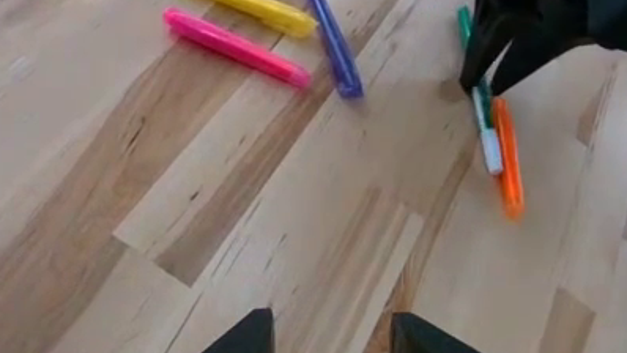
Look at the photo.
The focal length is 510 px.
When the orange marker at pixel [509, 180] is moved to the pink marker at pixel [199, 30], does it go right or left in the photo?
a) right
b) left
b) left

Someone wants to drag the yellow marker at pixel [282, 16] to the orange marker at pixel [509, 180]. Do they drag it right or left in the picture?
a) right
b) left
a) right

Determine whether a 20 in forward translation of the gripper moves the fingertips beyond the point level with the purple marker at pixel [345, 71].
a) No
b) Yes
b) Yes

